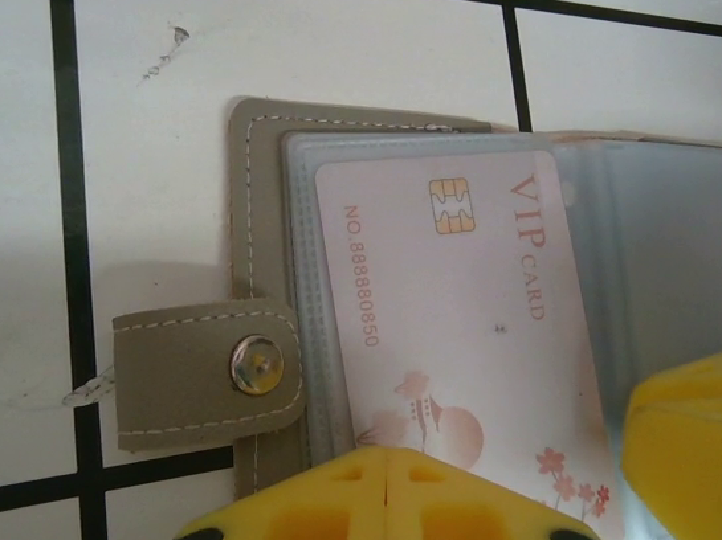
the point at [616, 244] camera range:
12.0 centimetres
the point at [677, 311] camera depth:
12.3 centimetres
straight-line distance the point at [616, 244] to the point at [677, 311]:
2.4 centimetres
